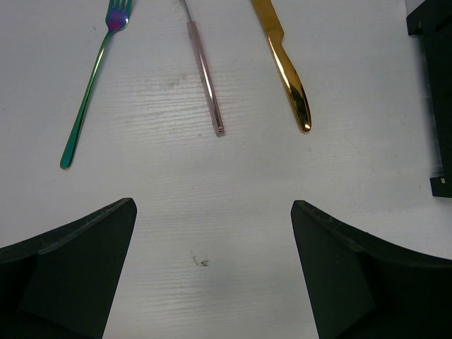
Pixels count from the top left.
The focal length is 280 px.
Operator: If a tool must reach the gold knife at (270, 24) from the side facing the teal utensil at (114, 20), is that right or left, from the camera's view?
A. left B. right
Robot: A. left
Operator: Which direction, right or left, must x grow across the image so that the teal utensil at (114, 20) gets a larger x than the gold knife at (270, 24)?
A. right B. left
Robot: B. left
